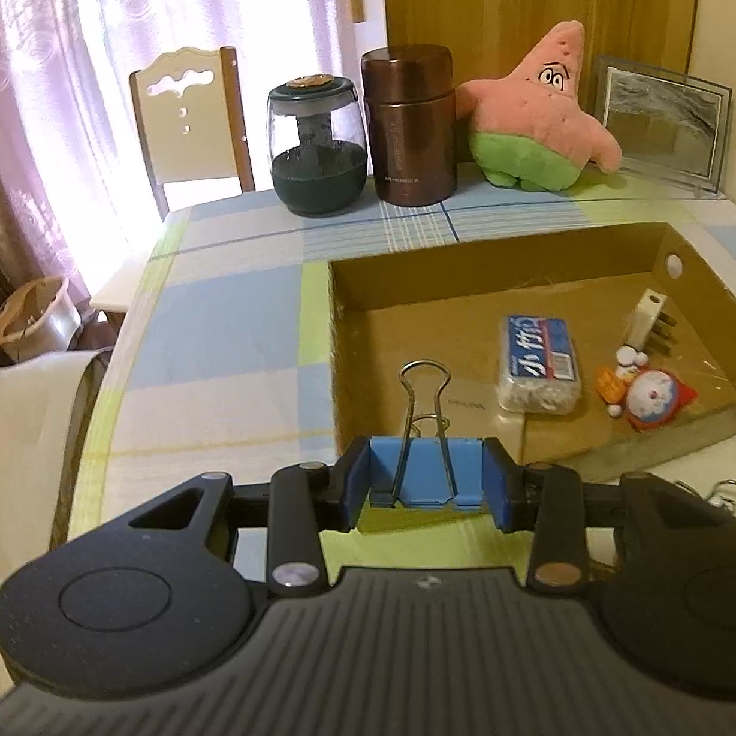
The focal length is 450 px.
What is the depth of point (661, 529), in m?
0.068
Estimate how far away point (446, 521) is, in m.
0.278
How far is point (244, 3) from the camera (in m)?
0.991
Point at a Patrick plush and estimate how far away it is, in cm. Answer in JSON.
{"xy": [536, 119], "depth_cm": 48.7}
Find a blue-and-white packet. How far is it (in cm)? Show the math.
Location: (539, 365)
Opposite edges: (501, 362), (577, 368)
Size in pixels = sqrt((577 - 501)^2 + (368 - 362)^2) = 76 px
True size: about 5.6 cm
Depth = focal length * true size / size in pixels = 450 * 5.6 / 76 = 33.2 cm
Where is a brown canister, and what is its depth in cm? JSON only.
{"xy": [409, 125], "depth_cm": 48.5}
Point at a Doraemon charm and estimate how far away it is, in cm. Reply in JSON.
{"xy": [650, 398], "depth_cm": 28.7}
